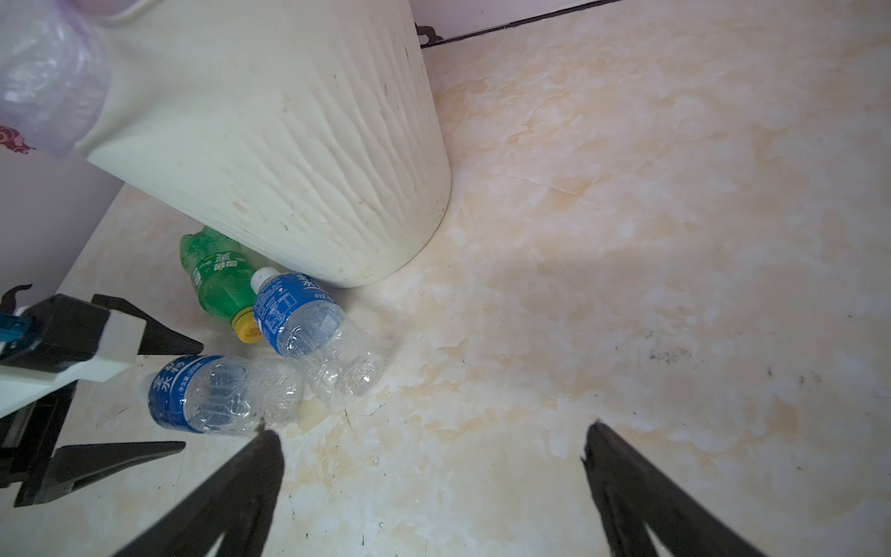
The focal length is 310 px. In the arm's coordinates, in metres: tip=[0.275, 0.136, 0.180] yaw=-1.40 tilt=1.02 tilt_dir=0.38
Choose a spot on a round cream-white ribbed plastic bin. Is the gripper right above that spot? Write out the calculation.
Round cream-white ribbed plastic bin: at (267, 119)
Spot straight below the gripper: (500, 449)
Gap right in the image ≈ -0.074 m
Gap up in the image ≈ 0.135 m
Image right, in the arm's axes = (cos(yaw), sin(yaw)) = (cos(-1.40), sin(-1.40)) = (0.170, -0.985)
Image up, in the arm's axes = (-sin(yaw), cos(yaw)) = (0.985, 0.170)
Move = gap right × image right + gap up × image up = -0.074 × (0.170, -0.985) + 0.135 × (0.985, 0.170) = (0.120, 0.096) m
New position = tip + move = (0.275, 0.136) + (0.120, 0.096) = (0.395, 0.232) m
Length of the move = √(0.120² + 0.096²) = 0.154 m
Lined up (within 0.02 m)? 0.154 ≥ 0.02, so no
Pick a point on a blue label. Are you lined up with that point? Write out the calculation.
Blue label: at (171, 379)
Spot straight below the gripper: (500, 449)
Gap right in the image ≈ -0.273 m
Gap up in the image ≈ 0.052 m
Image right, in the arm's axes = (cos(yaw), sin(yaw)) = (cos(-1.40), sin(-1.40)) = (0.170, -0.985)
Image up, in the arm's axes = (-sin(yaw), cos(yaw)) = (0.985, 0.170)
Move = gap right × image right + gap up × image up = -0.273 × (0.170, -0.985) + 0.052 × (0.985, 0.170) = (0.005, 0.278) m
New position = tip + move = (0.275, 0.136) + (0.005, 0.278) = (0.280, 0.414) m
Length of the move = √(0.005² + 0.278²) = 0.278 m
Lined up (within 0.02 m)? 0.278 ≥ 0.02, so no
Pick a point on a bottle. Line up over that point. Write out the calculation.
Bottle: at (304, 323)
Spot straight below the gripper: (500, 449)
Gap right in the image ≈ -0.140 m
Gap up in the image ≈ 0.085 m
Image right, in the arm's axes = (cos(yaw), sin(yaw)) = (cos(-1.40), sin(-1.40)) = (0.170, -0.985)
Image up, in the arm's axes = (-sin(yaw), cos(yaw)) = (0.985, 0.170)
Move = gap right × image right + gap up × image up = -0.140 × (0.170, -0.985) + 0.085 × (0.985, 0.170) = (0.060, 0.152) m
New position = tip + move = (0.275, 0.136) + (0.060, 0.152) = (0.335, 0.288) m
Length of the move = √(0.060² + 0.152²) = 0.163 m
Lined up before moving (within 0.02 m)? 0.163 ≥ 0.02, so no
